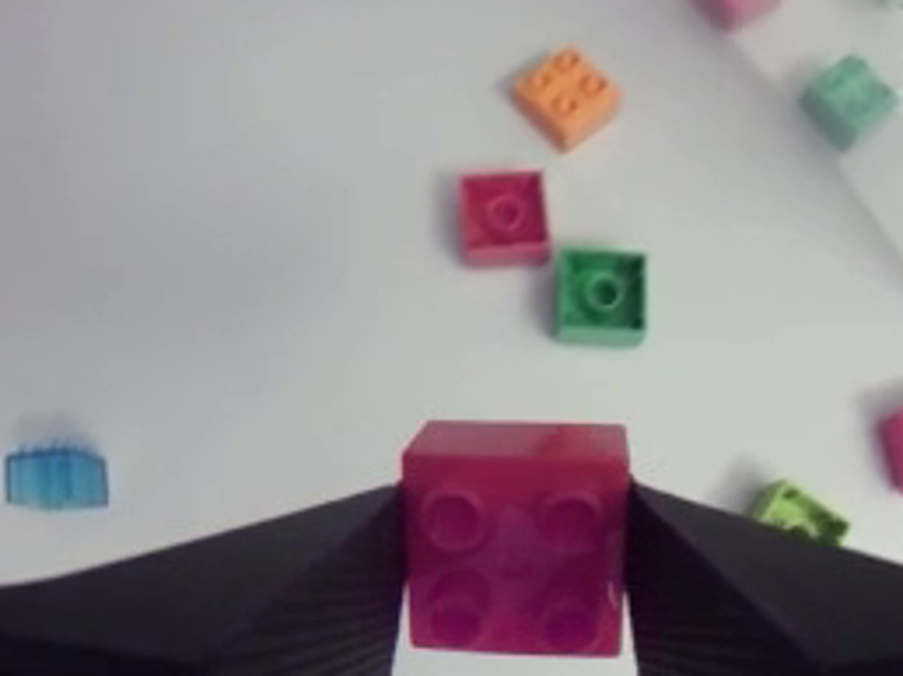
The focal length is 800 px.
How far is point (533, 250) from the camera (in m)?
0.29
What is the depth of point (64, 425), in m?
0.29
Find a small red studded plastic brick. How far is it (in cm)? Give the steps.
Pixel: (505, 208)
Edges: (460, 218), (547, 218)
Apparent span = 547 - 460 = 87 px
Actual span ≈ 3.3 cm
Depth = focal length * actual span / apparent span = 800 * 3.3 / 87 = 30.3 cm
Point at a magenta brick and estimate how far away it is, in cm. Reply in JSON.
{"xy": [512, 488], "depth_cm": 9.8}
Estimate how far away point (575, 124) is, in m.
0.31
